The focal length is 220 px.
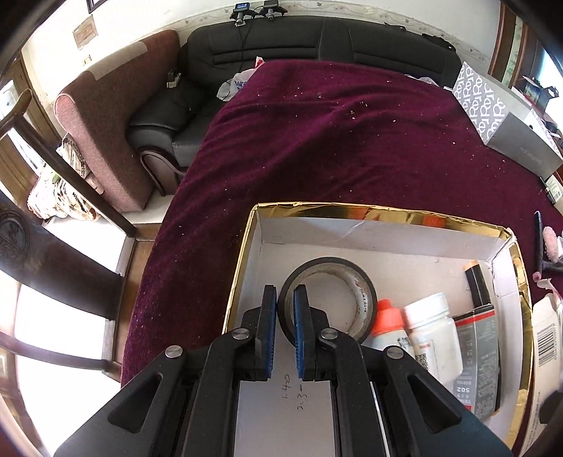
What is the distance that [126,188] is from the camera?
930 millimetres

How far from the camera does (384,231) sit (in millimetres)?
135

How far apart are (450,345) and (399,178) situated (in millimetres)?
160

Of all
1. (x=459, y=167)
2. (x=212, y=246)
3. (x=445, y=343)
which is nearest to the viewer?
(x=445, y=343)

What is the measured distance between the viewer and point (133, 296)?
1.364 feet

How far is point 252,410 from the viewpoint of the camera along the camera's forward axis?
9.7cm

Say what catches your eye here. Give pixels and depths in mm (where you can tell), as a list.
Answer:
- orange cap (387, 325): 105 mm
- black tape roll (329, 301): 131 mm
- brown armchair (106, 116)
- dark maroon cloth (334, 134): 203 mm
- grey-and-red carton (477, 355)
- black marker (477, 281)

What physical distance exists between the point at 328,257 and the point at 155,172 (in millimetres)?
1215

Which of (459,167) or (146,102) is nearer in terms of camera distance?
(459,167)

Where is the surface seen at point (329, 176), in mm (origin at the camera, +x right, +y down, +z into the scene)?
(42, -55, 183)

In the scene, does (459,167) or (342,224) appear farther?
(459,167)

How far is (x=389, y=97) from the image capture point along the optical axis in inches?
10.63

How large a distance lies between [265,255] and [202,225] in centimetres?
5.5

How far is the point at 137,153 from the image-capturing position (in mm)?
921

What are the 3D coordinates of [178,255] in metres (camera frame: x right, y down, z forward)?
(-0.076, 0.012, 0.147)

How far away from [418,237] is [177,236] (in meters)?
0.182

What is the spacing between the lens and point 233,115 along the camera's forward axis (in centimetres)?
23.5

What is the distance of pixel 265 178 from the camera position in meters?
0.173
